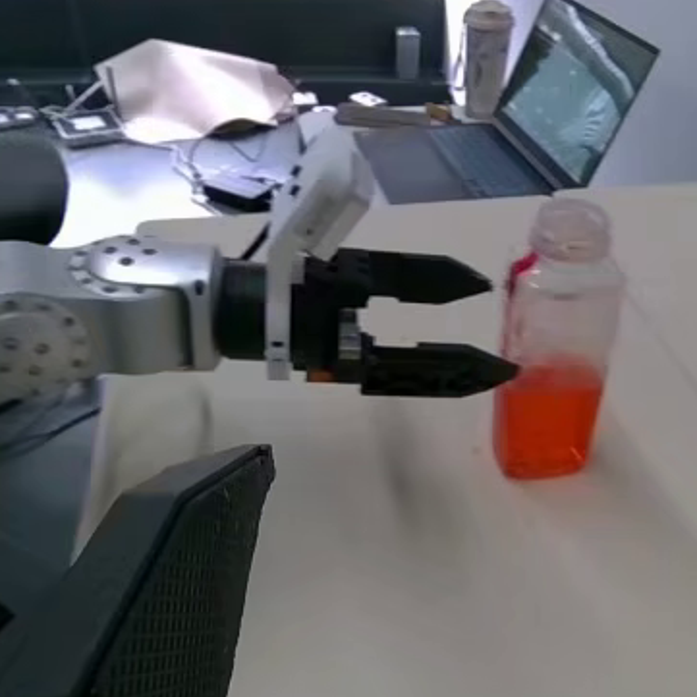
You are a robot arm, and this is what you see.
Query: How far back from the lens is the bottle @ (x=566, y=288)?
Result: The camera is 0.362 m from the bottle @ (x=566, y=288).
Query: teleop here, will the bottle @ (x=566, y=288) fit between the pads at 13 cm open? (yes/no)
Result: Yes.
